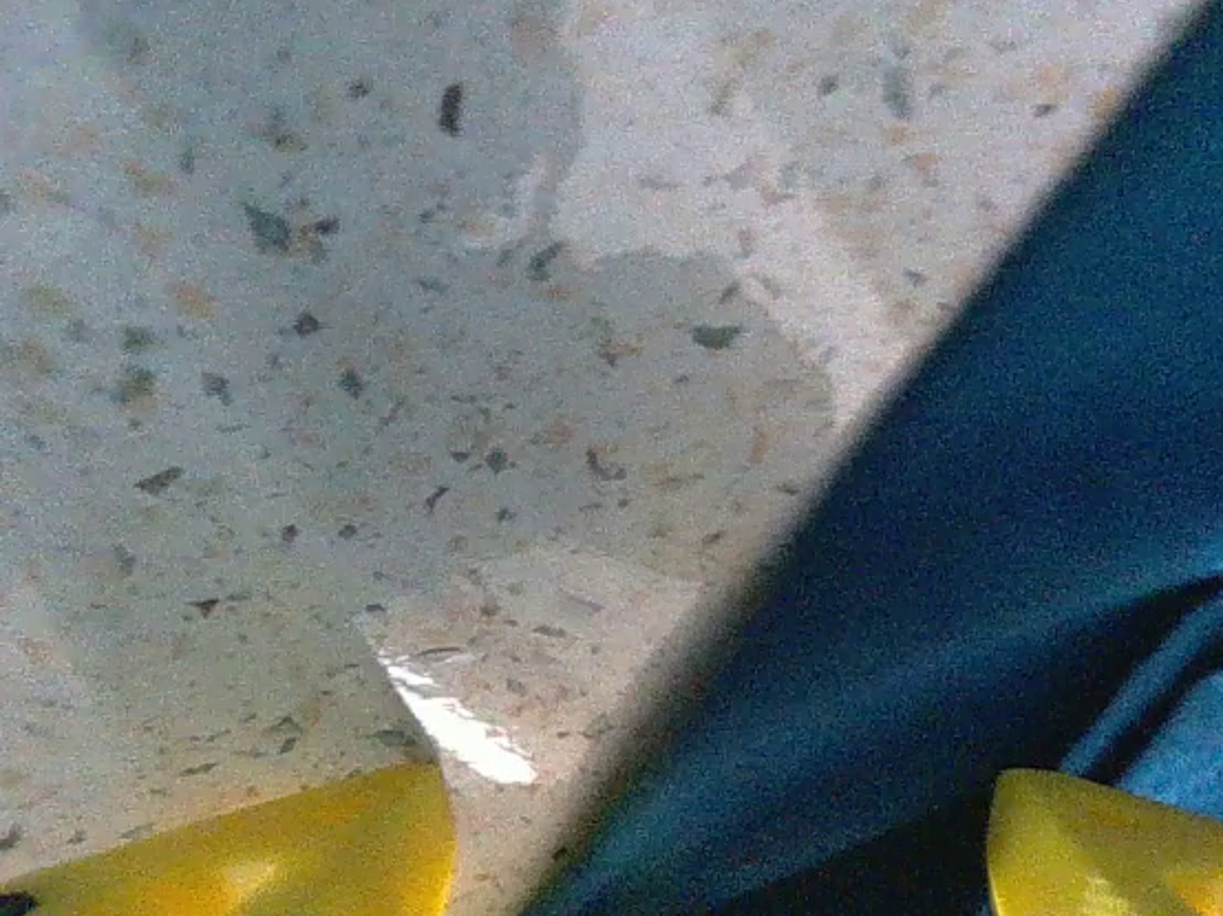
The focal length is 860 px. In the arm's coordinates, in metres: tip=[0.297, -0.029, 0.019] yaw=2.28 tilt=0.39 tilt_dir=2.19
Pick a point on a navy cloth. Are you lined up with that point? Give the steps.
Navy cloth: at (1104, 409)
Where the gripper would land: (692, 760)
Offset right in the image ~ 0.048 m
Offset up in the image ~ 0.038 m
Image right, in the arm's axes = (cos(yaw), sin(yaw)) = (cos(2.28), sin(2.28)) = (-0.651, 0.759)
Image up, in the arm's axes = (-sin(yaw), cos(yaw)) = (-0.759, -0.651)
Move = offset right * image right + offset up * image up = 0.048 * (-0.651, 0.759) + 0.038 * (-0.759, -0.651) = (-0.060, 0.012) m
New position = tip + move = (0.297, -0.029) + (-0.060, 0.012) = (0.237, -0.017) m
Distance to move = sqrt((-0.060)**2 + 0.012**2) = 0.061 m
Lined up (within 0.02 m)? 0.061 >= 0.02, so no
